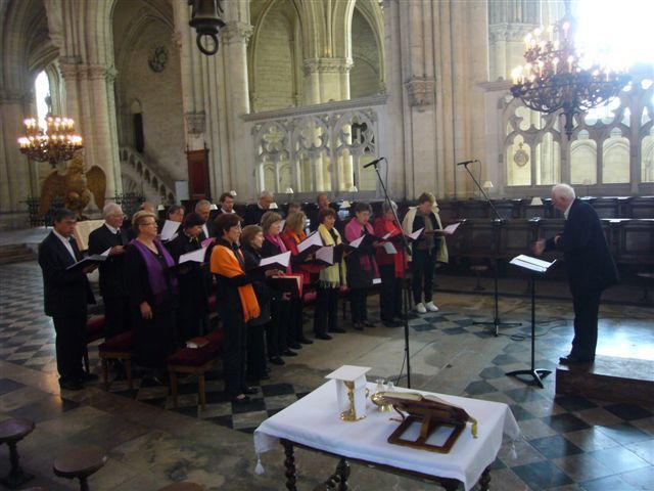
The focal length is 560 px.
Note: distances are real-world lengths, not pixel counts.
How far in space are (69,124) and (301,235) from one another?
1371cm

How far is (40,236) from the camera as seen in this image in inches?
685

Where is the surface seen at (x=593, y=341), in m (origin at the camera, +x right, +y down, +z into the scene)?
(2.19, 0.78, 4.63)

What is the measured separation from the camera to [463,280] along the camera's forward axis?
31.1ft

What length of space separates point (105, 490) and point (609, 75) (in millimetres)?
7242

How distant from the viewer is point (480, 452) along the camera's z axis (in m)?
2.30

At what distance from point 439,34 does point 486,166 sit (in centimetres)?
268

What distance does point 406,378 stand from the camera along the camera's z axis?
5035 mm

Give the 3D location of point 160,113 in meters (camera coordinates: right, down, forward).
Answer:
(-7.29, -5.81, 24.77)

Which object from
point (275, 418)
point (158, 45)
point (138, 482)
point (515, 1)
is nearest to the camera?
point (275, 418)

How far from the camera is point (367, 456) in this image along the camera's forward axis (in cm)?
234

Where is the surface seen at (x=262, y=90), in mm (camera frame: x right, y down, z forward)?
(-2578, -6151, 22406)

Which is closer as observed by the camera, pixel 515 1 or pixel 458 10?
pixel 458 10

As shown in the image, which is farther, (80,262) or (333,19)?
(333,19)

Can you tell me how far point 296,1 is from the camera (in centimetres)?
1956

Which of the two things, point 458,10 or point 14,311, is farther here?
point 458,10

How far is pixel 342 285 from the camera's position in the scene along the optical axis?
6.86 meters

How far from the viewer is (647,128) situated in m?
9.77

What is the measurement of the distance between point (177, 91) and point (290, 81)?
17.0 feet

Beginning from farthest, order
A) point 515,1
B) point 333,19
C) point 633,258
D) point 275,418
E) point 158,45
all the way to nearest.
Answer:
point 158,45
point 333,19
point 515,1
point 633,258
point 275,418

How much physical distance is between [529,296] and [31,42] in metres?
24.9

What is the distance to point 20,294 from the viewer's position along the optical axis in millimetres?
10188

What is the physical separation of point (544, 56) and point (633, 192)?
12.9 ft
